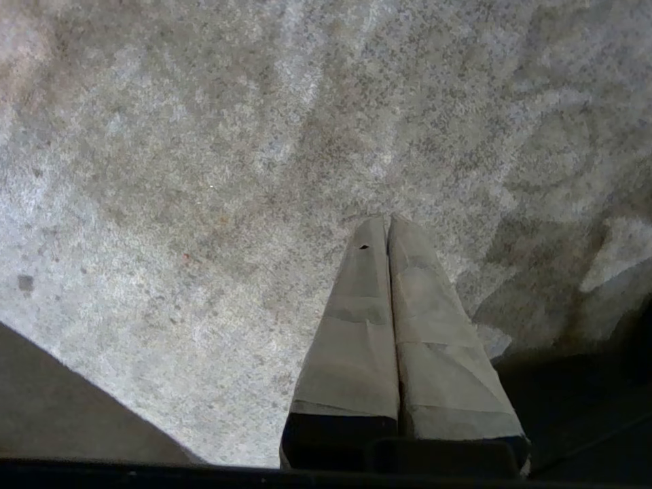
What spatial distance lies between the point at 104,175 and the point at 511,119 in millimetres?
394

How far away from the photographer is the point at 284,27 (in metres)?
0.38

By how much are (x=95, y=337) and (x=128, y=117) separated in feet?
0.88

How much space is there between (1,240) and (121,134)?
0.637ft

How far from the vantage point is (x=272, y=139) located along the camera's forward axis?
0.42m

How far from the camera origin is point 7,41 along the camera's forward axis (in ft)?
1.33

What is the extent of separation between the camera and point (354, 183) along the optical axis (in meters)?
0.43

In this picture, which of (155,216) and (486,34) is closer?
(486,34)

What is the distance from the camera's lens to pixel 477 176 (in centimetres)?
41.4

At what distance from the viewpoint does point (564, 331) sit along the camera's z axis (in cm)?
47.2

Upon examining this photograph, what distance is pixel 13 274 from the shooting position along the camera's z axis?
19.82 inches

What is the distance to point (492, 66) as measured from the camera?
14.81 inches

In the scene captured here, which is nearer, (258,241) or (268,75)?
(268,75)

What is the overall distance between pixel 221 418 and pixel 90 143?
1.171ft

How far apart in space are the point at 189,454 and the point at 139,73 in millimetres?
475

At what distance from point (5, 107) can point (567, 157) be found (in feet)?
1.74

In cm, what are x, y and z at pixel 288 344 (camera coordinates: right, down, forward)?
(-4.3, 11.6, 50.7)

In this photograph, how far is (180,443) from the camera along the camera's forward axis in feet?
1.92

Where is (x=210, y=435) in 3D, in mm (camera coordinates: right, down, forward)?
(-150, 249, 575)

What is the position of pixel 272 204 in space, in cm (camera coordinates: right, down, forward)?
(-5.4, -4.0, 44.3)

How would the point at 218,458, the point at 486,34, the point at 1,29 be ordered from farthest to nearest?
the point at 218,458
the point at 1,29
the point at 486,34

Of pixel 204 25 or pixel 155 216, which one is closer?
pixel 204 25

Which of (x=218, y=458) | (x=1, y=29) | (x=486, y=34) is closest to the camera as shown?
(x=486, y=34)
